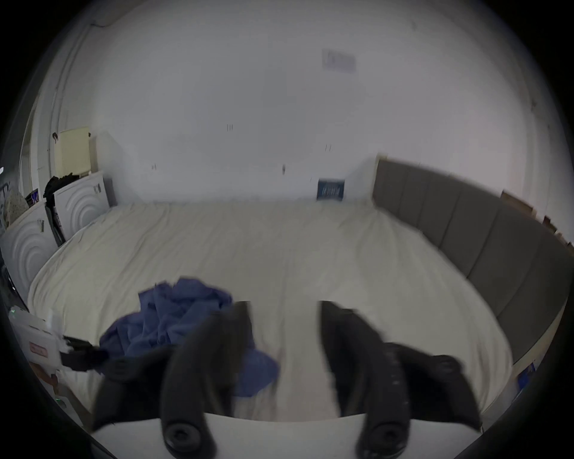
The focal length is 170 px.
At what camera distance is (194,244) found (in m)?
0.519

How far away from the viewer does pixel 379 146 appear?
0.931 m

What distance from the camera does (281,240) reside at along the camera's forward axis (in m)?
0.558

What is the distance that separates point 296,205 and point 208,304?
2.224 feet

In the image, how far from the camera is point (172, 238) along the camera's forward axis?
54.2cm

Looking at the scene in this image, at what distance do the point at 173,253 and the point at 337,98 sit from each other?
3.807ft

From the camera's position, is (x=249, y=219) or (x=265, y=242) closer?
(x=265, y=242)

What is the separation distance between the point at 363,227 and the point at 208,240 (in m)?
0.586

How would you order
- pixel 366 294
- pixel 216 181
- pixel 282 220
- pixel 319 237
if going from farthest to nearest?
pixel 216 181 > pixel 282 220 > pixel 319 237 > pixel 366 294

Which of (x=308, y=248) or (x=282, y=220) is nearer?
(x=308, y=248)

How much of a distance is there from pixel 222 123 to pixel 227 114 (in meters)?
0.067

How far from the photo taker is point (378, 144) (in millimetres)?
925

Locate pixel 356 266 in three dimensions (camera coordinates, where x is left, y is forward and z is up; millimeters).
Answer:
(-190, 435, -100)

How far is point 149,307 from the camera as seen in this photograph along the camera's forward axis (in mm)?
273

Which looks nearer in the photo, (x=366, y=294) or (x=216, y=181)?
(x=366, y=294)

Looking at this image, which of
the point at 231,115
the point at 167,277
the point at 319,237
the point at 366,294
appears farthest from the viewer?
the point at 231,115

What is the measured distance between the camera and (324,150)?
3.150 feet

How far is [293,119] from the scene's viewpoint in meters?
0.873

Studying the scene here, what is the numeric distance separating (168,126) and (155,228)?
2.506 ft

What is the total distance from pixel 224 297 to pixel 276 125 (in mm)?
953

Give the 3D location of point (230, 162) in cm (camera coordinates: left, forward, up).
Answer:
(35.9, 98.2, 42.7)

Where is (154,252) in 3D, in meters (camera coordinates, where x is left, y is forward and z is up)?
(0.451, 0.461, -0.076)

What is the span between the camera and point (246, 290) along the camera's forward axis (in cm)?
36.8
